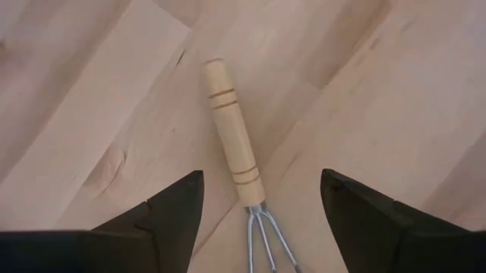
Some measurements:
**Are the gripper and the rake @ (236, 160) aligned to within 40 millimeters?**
Yep

